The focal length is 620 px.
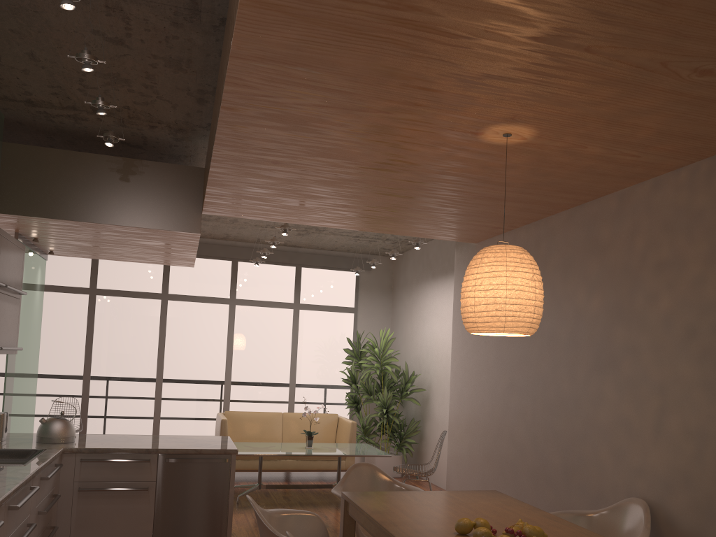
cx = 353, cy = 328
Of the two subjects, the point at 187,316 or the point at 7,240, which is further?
the point at 187,316

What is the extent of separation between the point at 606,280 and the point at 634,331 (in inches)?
17.5

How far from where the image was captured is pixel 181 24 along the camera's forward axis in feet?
11.2

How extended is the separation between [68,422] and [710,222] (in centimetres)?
438

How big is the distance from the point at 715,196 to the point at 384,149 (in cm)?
180

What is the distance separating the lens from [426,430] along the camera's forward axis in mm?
8682

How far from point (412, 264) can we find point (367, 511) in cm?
673

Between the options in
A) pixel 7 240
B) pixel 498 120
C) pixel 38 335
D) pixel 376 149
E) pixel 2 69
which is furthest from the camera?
pixel 38 335

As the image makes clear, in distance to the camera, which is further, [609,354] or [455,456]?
[455,456]

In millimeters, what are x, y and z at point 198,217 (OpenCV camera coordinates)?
(-1322, -946, 5278)

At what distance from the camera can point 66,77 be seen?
13.6ft

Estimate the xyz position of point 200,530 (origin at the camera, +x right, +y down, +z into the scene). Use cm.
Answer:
(-112, 147, 449)

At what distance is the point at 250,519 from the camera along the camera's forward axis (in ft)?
19.9

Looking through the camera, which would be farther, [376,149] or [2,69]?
[2,69]

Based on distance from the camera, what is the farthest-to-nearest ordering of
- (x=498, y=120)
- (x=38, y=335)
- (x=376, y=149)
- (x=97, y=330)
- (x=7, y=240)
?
(x=97, y=330)
(x=38, y=335)
(x=7, y=240)
(x=376, y=149)
(x=498, y=120)

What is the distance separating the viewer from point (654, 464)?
3607 mm

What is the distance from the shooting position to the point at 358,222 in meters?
5.34

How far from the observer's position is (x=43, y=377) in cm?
890

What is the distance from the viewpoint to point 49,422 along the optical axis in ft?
14.6

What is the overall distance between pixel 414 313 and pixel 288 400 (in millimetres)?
2455

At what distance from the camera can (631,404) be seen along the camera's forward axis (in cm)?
382

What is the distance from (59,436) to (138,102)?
249cm

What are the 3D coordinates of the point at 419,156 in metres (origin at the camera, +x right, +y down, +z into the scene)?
(0.38, -1.00, 3.57)
